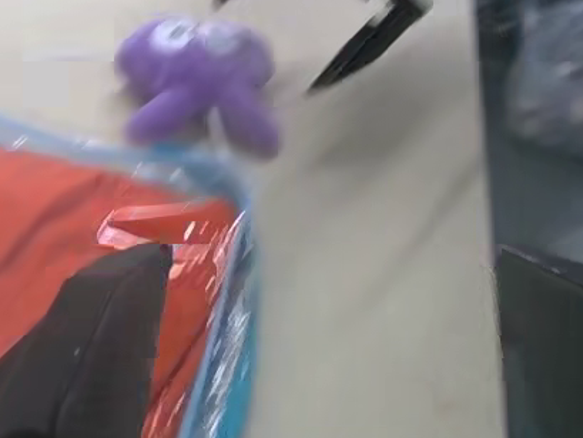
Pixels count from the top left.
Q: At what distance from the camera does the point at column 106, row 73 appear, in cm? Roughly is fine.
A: 40
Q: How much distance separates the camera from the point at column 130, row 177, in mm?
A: 332
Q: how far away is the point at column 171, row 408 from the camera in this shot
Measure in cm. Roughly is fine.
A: 25
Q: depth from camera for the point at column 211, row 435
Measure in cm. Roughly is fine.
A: 26
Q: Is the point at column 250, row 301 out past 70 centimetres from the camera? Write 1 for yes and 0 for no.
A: 0
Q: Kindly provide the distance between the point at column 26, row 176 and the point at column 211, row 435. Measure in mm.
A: 186
